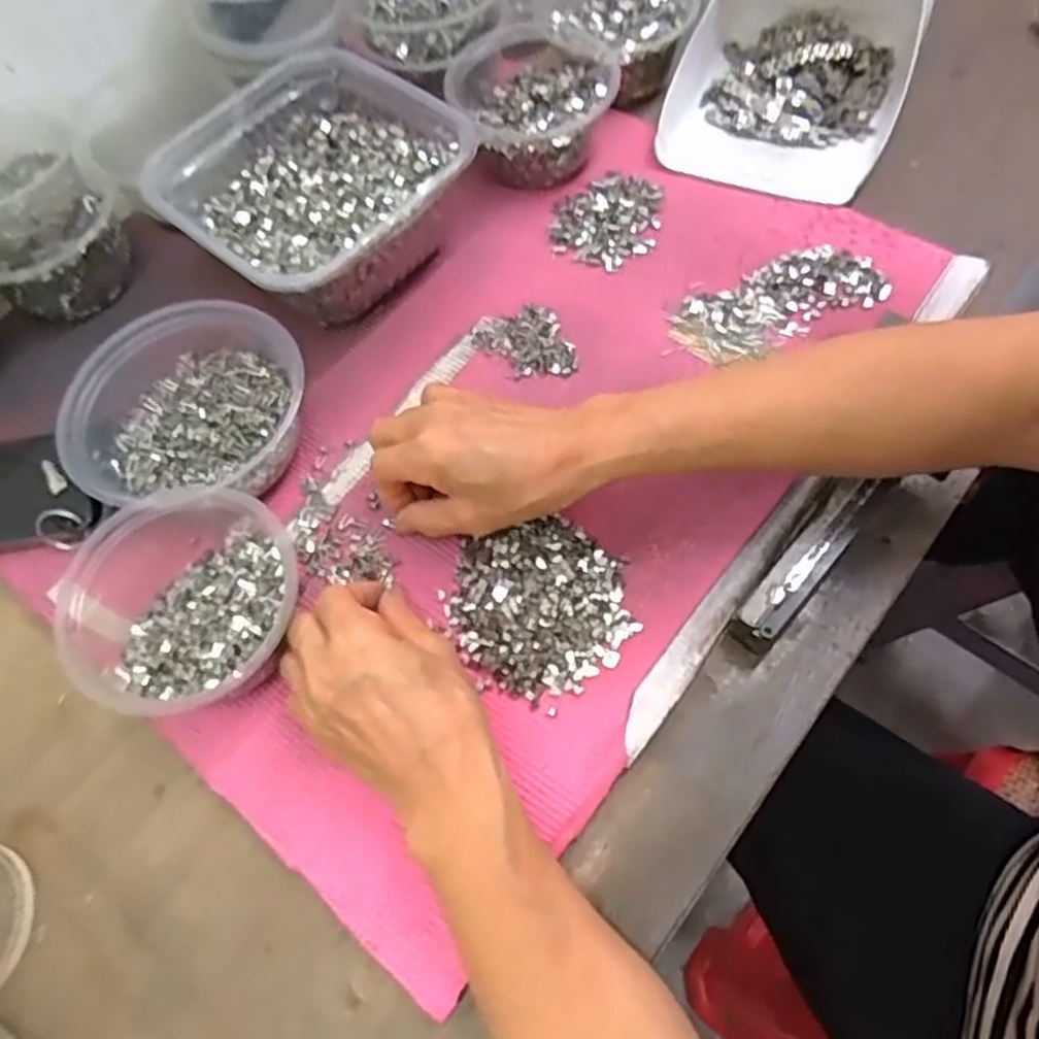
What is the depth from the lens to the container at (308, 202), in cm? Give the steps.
Edge pixels: (220, 102), (434, 254)
Real size across the view ≈ 17.6 cm
Size in the image = √((434 - 220)² + (254 - 102)²) = 262 px
Focal length ≈ 770 px
Depth = focal length × real size / size in the image = 770 × 17.6 / 262 = 51.7 cm
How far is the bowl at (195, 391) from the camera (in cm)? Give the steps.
Edge pixels: (59, 407), (302, 406)
Real size across the view ≈ 14.4 cm
Size in the image = √((302 - 59)² + (407 - 406)²) = 243 px
Depth = focal length × real size / size in the image = 770 × 14.4 / 243 = 45.6 cm
